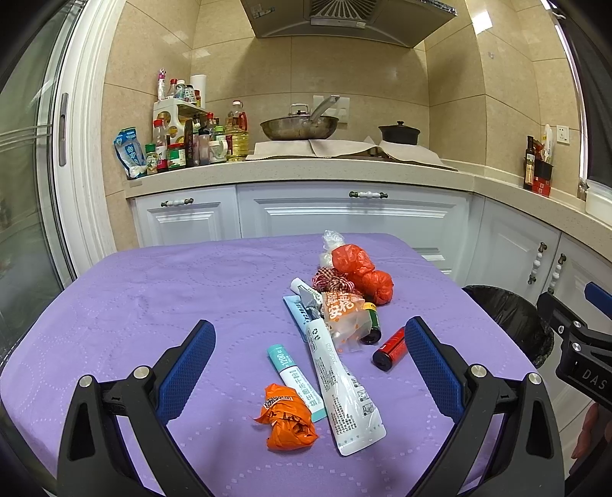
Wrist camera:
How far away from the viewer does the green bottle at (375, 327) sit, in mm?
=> Depth: 238 mm.
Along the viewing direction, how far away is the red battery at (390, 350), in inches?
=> Somewhere near 8.1 in.
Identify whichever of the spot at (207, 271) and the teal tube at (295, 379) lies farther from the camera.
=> That would be the spot at (207, 271).
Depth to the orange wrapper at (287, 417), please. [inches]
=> Close to 5.2 in.
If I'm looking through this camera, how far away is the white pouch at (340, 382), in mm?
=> Maybe 170 mm.
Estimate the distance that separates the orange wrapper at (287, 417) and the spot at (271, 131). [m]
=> Close to 0.913 m.
